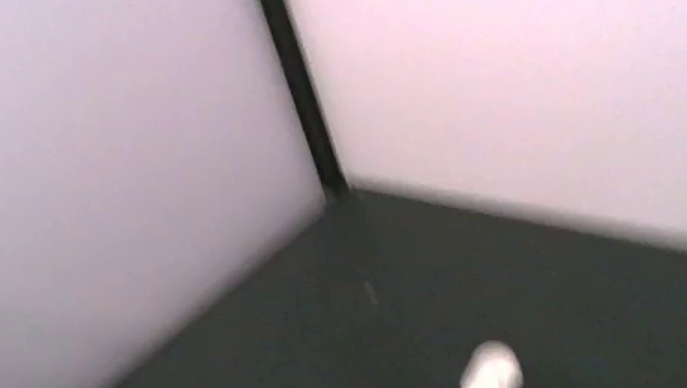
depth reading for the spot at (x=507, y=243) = 0.75 metres
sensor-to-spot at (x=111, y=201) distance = 0.79 metres
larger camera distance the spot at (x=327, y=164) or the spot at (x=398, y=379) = The spot at (x=327, y=164)
